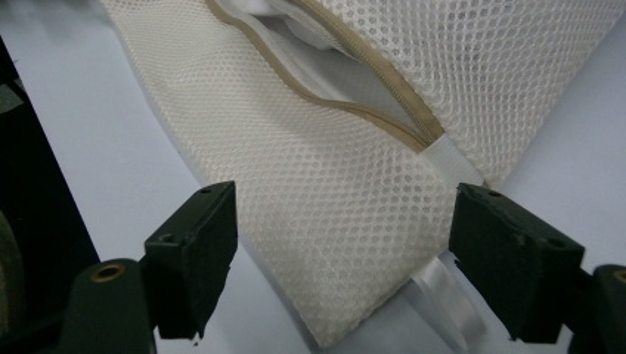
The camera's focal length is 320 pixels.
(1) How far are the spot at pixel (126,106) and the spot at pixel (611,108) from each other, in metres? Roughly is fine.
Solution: approx. 0.25 m
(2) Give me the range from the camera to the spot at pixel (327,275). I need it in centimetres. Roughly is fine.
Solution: approx. 11 cm
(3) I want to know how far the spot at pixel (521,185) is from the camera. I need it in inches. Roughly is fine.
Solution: approx. 5 in
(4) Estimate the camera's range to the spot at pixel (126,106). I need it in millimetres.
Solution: approx. 188 mm
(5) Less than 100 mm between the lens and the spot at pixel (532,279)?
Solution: yes
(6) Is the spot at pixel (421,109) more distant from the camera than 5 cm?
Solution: yes
